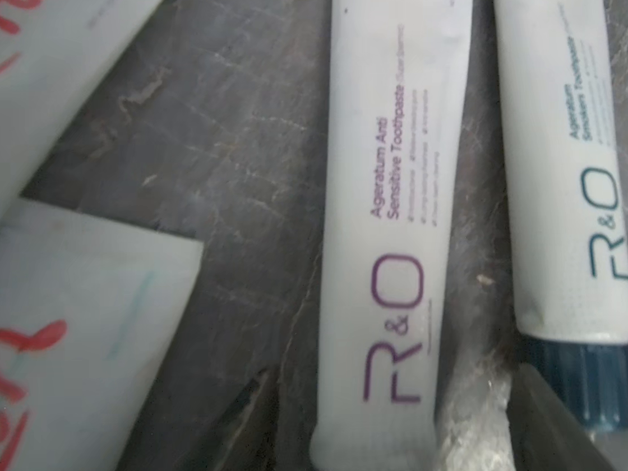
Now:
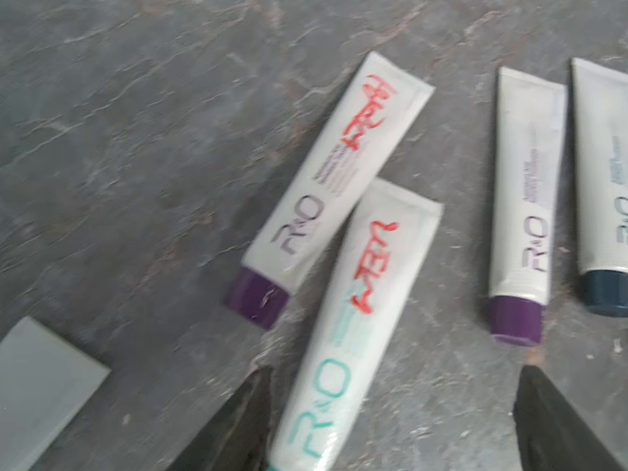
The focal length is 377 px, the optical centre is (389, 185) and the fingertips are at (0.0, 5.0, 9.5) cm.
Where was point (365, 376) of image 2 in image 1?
out of view
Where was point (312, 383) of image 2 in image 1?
out of view
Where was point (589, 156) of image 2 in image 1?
[525, 84]
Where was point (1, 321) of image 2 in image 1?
out of view
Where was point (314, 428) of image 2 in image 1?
out of view
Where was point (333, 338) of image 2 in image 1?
out of view
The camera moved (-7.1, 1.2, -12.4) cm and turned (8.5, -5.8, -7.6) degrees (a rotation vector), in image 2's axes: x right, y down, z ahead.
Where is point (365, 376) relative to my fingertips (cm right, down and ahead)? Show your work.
Match in image 1: out of view, so can't triangulate
Depth by eye ≈ 17.3 cm
Right of the camera ≈ -1.1 cm
Down from the camera ≈ 8.2 cm
Offset = (right, down, depth) - fingertips = (-1.1, 8.2, 17.3) - (0.0, 5.0, 9.5) = (-1.1, 3.2, 7.8) cm
Is that point where the fingertips would close? no
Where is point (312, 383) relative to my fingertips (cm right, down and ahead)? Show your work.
Match in image 1: out of view, so can't triangulate
Depth by eye ≈ 16.9 cm
Right of the camera ≈ -3.5 cm
Down from the camera ≈ 8.3 cm
Offset = (right, down, depth) - fingertips = (-3.5, 8.3, 16.9) - (0.0, 5.0, 9.5) = (-3.5, 3.3, 7.4) cm
Is that point where the fingertips would close? no
